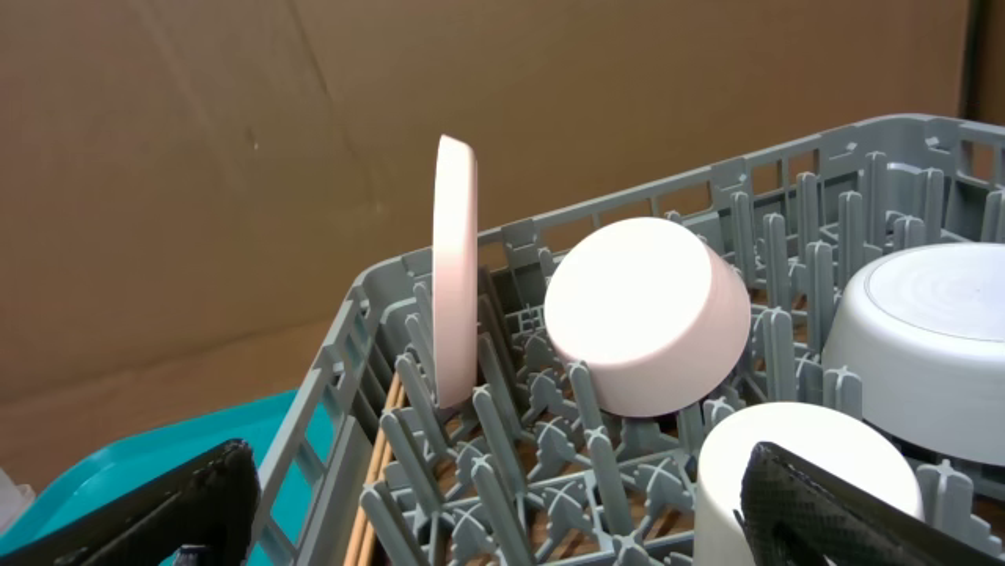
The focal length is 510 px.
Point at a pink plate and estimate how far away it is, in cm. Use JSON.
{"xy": [456, 205], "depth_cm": 27.1}
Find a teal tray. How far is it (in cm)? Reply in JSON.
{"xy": [145, 455], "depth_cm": 47.8}
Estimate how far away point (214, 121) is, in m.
0.55
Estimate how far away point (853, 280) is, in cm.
25.6
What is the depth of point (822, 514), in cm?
7.2
